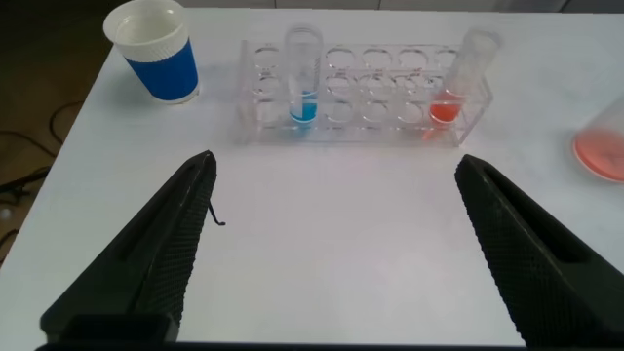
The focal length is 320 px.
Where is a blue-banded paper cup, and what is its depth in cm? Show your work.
Location: (146, 28)
Endpoints: (125, 58), (190, 44)
Apparent size = √((190 − 125)² + (58 − 44)²) = 66 px
Actual size ≈ 6.4 cm
Distance from the camera = focal length × actual size ÷ apparent size = 320 × 6.4 ÷ 66 = 31.0 cm
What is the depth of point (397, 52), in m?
0.326
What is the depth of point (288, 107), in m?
0.330
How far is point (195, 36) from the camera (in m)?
0.435
